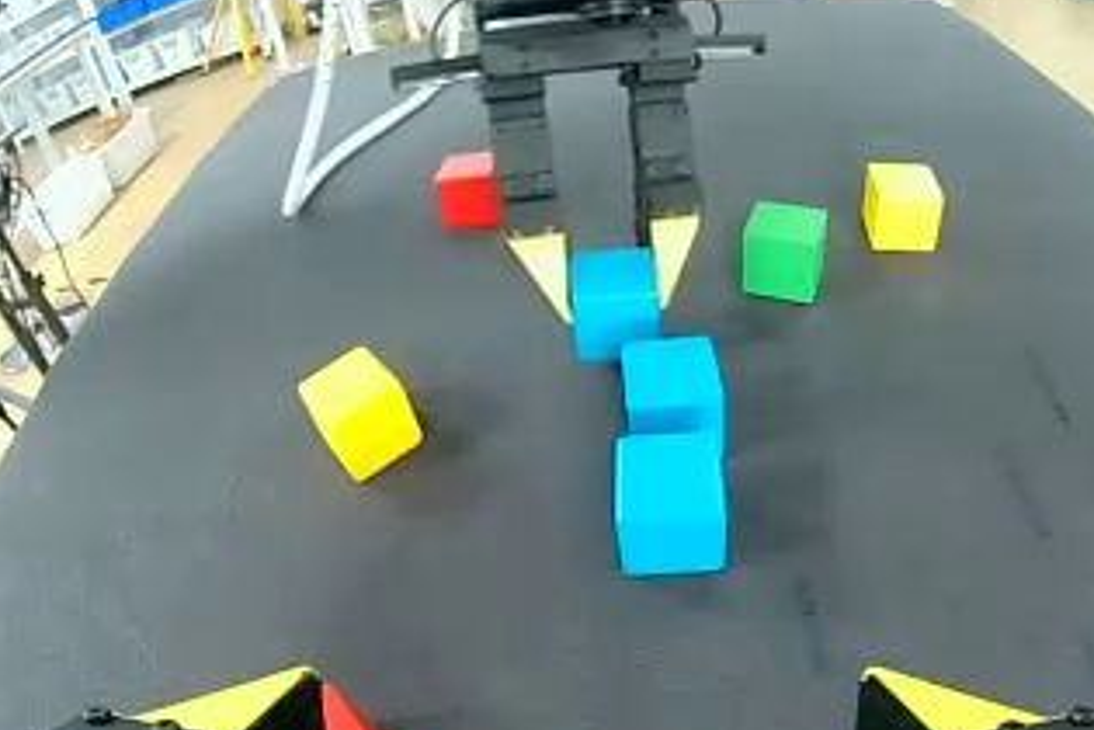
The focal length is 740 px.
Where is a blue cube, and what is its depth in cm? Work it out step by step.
Pixel: (668, 474)
Edge pixels: (672, 432), (672, 571)
Size in pixels = 571 − 432 = 139 px
Actual size ≈ 4.0 cm
Distance from the camera = focal length × actual size ÷ size in pixels = 740 × 4.0 ÷ 139 = 21.3 cm
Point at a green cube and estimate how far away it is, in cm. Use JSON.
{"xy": [783, 241], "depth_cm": 28.0}
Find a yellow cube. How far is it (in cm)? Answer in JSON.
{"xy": [359, 404], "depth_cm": 23.9}
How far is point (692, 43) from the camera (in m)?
0.236
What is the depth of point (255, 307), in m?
0.344
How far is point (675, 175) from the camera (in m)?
0.260
